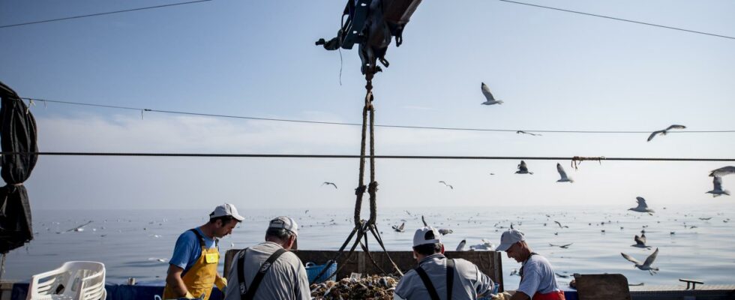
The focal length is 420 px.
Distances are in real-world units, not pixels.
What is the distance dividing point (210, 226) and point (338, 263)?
8.10 feet

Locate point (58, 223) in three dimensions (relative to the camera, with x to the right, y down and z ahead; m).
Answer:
(-58.86, 14.09, 79.25)

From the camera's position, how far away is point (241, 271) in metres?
2.79

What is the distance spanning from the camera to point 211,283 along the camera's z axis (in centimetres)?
374

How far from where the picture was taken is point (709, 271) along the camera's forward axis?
824 inches

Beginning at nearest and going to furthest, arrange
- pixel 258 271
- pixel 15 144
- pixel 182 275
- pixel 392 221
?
1. pixel 258 271
2. pixel 182 275
3. pixel 15 144
4. pixel 392 221

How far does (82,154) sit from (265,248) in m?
2.66

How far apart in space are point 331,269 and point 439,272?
2.48 metres

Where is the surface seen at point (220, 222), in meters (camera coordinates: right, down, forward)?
(-1.30, 0.64, 3.65)

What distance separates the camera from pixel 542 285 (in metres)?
3.68

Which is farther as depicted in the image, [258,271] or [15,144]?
[15,144]

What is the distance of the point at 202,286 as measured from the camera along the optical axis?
11.9ft

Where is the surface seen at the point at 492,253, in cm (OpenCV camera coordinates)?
(164, 135, 545)

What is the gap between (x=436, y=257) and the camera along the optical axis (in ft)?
9.86

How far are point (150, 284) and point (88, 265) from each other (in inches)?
64.4

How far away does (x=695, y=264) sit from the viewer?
23.1 metres

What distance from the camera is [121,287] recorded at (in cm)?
566

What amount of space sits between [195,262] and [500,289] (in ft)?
12.0

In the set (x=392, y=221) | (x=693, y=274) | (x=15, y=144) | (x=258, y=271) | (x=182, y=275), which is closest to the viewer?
(x=258, y=271)

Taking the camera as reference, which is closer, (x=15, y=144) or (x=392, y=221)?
(x=15, y=144)

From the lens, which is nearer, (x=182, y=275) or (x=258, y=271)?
(x=258, y=271)

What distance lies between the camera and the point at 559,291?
3709 mm

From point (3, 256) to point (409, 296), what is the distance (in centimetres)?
531
